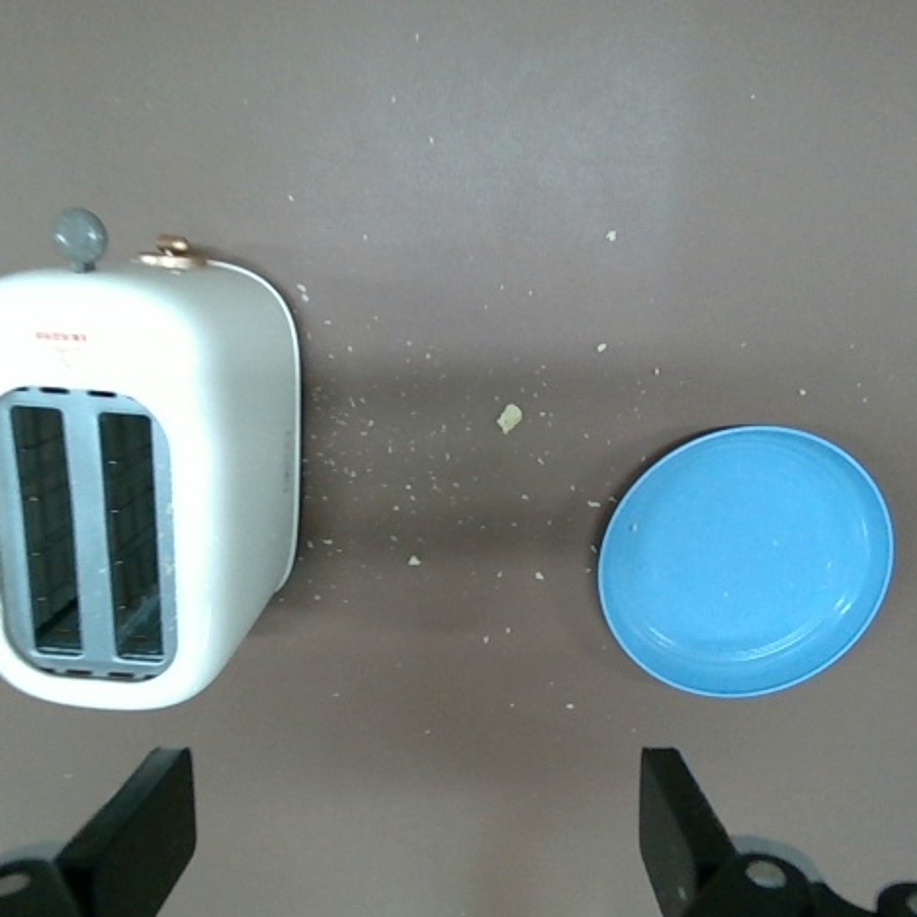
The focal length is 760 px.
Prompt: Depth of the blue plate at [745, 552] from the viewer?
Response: 20.8 in.

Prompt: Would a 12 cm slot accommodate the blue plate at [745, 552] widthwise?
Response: Nope.

